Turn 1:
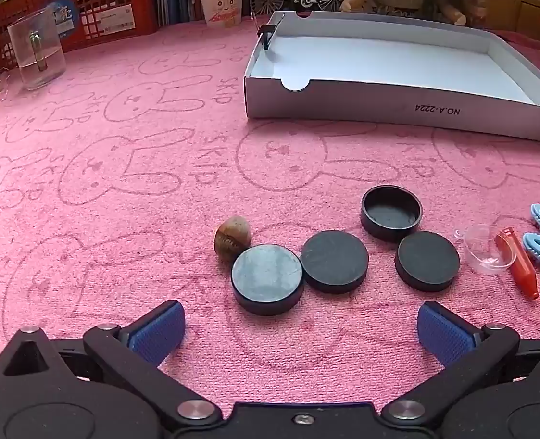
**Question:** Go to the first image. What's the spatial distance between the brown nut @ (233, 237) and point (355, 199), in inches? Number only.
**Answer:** 3.2

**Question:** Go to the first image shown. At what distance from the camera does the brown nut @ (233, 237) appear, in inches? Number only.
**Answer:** 7.0

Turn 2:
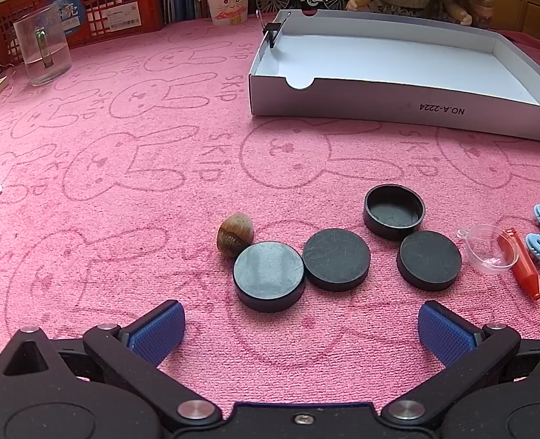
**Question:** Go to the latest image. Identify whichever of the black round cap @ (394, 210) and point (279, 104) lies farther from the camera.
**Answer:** point (279, 104)

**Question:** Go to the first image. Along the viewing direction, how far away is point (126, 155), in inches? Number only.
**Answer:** 10.2

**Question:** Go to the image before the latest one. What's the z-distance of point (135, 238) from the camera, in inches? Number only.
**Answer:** 7.9

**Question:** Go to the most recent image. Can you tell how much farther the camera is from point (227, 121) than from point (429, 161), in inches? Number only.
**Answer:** 1.9

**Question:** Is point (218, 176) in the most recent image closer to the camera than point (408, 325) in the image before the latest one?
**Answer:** nope

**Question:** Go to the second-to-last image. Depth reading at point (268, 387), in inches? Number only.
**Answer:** 5.5

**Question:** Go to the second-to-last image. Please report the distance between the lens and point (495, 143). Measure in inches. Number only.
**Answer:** 9.9

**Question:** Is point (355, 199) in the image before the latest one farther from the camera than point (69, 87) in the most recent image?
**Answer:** nope

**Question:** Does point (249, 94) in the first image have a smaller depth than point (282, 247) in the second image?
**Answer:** nope

